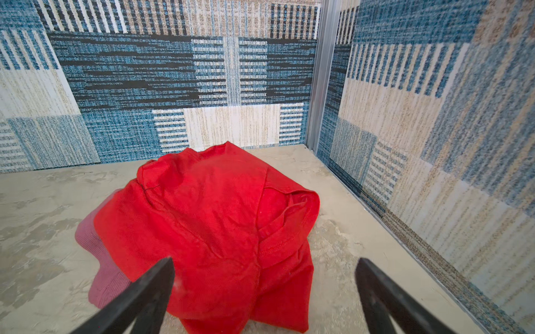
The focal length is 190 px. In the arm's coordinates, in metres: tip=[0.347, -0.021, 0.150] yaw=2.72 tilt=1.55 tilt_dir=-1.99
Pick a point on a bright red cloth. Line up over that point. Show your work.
Bright red cloth: pixel (208, 220)
Spot straight below the gripper: below the picture
Error right in the picture ~ -0.067 m
Error up in the picture ~ 0.120 m
Picture right, in the arm's axes = (cos(yaw), sin(yaw)) = (cos(2.72), sin(2.72)) = (-0.912, 0.409)
Picture up, in the arm's axes = (-sin(yaw), cos(yaw)) = (-0.409, -0.912)
Move = error right * picture right + error up * picture up = -0.067 * (-0.912, 0.409) + 0.120 * (-0.409, -0.912) = (0.012, -0.137) m
New position = tip + move = (0.347, -0.021) + (0.012, -0.137) = (0.359, -0.158) m
Distance to move = sqrt(0.012**2 + (-0.137)**2) = 0.138 m
Lined up before the move (within 0.02 m)? 0.138 >= 0.02, so no
